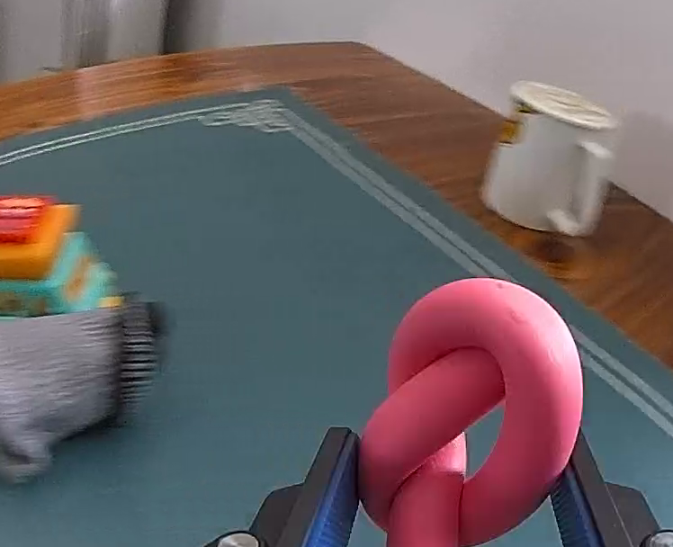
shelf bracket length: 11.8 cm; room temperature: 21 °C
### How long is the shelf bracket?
11.8 cm

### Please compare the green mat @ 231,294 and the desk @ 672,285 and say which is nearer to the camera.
The green mat

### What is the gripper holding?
It is holding a smooth pink object shaped like a twisted loop.

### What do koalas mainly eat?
Eucalyptus leaves

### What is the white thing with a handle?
A mug with a lid

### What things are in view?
Pink looped object, mug, dark green mat, wooden table, stacked colourful blocks or boxes, grey fabric-like item, gripper jaws

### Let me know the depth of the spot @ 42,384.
19.0cm

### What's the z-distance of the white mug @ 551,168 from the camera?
38.7cm

